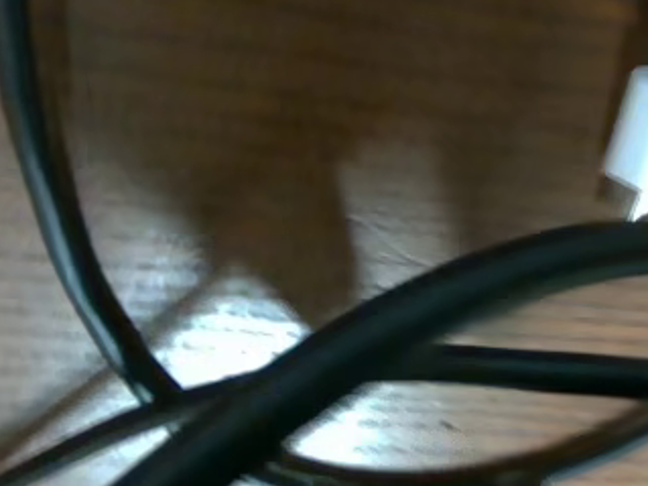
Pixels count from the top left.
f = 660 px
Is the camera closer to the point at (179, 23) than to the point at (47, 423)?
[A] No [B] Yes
B
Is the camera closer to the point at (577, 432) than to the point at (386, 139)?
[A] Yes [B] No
B
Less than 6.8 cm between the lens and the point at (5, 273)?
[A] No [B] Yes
A
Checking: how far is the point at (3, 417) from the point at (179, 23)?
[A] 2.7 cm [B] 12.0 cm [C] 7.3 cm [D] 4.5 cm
C
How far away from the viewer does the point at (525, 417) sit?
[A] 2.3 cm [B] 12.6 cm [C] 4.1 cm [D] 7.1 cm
B
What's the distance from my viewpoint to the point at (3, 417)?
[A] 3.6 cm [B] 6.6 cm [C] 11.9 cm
C
